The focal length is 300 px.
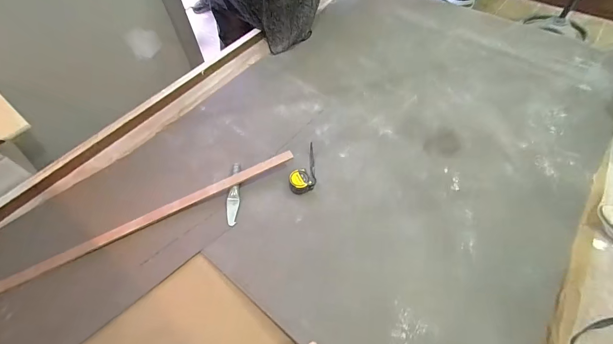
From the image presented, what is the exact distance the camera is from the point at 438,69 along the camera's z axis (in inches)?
43.84

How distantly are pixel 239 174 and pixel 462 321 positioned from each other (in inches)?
27.51

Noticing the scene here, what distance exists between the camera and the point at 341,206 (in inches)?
33.35

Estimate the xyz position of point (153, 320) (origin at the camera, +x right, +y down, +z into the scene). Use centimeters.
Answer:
(-40.6, 39.6, 78.7)

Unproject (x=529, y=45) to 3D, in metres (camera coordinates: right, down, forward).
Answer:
(0.878, -0.498, 1.168)

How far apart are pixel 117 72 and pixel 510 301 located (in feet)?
5.890

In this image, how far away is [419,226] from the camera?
2.601 ft

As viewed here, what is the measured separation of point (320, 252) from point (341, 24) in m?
1.049

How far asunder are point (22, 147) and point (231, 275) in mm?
1146

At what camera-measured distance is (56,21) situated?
1199 millimetres

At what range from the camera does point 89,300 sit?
76.2 centimetres

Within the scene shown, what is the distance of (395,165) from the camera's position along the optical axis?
0.920 meters

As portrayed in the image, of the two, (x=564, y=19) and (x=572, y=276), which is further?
(x=564, y=19)

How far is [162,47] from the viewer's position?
4.958ft

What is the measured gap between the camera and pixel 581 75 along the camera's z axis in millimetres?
1059

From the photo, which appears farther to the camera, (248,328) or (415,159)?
(415,159)

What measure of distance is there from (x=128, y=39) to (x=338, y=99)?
107.8 centimetres

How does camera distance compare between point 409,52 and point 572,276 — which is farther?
point 409,52

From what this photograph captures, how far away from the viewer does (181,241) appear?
2.738ft

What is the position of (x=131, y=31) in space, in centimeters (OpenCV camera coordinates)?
(-83.1, -66.5, 140.4)

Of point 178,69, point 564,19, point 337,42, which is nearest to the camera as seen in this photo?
point 337,42

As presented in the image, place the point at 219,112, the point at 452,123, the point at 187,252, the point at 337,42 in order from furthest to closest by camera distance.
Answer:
the point at 337,42 → the point at 219,112 → the point at 452,123 → the point at 187,252

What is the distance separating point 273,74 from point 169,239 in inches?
30.41
